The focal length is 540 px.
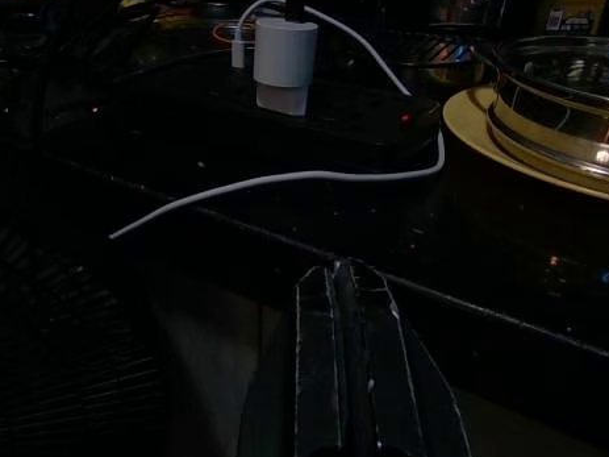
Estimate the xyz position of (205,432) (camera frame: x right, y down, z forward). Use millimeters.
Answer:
(-74, 153, 403)

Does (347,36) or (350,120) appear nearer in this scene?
(350,120)

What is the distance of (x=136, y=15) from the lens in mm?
548

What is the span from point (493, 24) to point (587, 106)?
9.71 inches

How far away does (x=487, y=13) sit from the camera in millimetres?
463

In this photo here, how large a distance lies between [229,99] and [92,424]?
218mm

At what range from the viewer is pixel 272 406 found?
7.4 cm

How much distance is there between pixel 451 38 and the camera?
47.4 centimetres

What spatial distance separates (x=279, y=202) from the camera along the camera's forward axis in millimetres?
276

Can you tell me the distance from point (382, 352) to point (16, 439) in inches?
13.06

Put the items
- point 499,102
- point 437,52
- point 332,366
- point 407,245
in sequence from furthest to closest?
point 437,52 > point 499,102 > point 407,245 > point 332,366

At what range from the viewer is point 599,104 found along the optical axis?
0.249 metres

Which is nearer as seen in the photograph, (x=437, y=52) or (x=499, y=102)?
(x=499, y=102)

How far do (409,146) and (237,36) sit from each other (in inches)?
6.25

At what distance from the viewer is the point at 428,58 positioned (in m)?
0.439

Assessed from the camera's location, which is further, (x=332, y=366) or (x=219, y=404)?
(x=219, y=404)

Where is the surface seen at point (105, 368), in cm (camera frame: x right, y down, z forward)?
(-12.0, 8.4, 32.4)

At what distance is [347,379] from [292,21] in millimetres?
263

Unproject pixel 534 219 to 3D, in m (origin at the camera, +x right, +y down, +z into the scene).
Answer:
(0.116, -0.005, 0.270)

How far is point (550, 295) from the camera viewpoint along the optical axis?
0.217 meters

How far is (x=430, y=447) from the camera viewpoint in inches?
2.64

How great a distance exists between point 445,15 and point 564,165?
0.267 meters

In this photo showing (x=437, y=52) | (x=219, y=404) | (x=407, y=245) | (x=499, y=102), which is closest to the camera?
(x=407, y=245)
